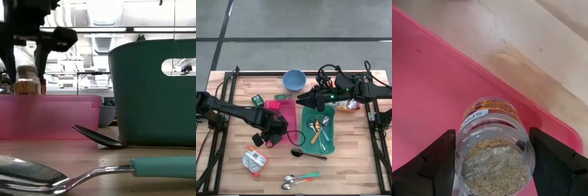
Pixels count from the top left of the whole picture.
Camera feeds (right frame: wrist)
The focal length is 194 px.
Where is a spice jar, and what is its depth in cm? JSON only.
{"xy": [495, 152], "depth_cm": 8.2}
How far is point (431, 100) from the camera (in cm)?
20.6
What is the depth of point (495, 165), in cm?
8.3
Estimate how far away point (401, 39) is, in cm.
19.3
